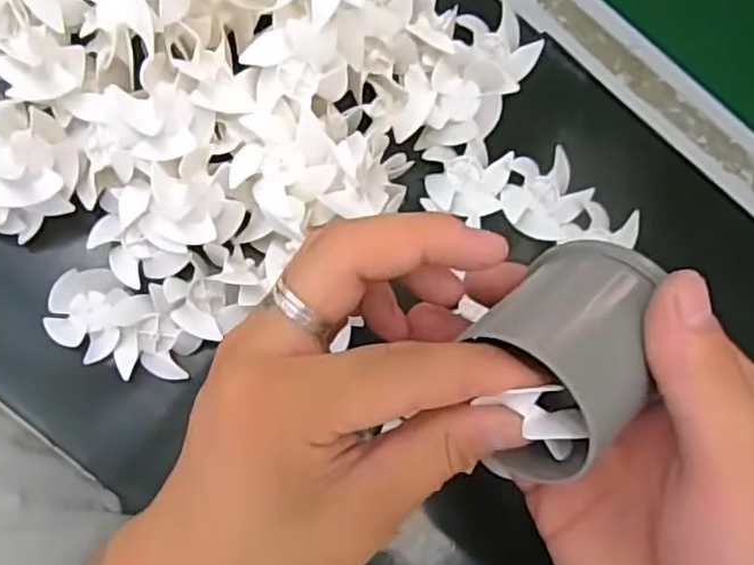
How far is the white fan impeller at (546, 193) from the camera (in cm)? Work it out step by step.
Endpoints: (558, 146), (557, 242)
True size ≈ 4.6 cm
Size in the image = √((558 - 557)² + (242 - 146)²) = 96 px
Focal length ≈ 700 px
Distance = focal length × true size / size in the image = 700 × 4.6 / 96 = 33.5 cm
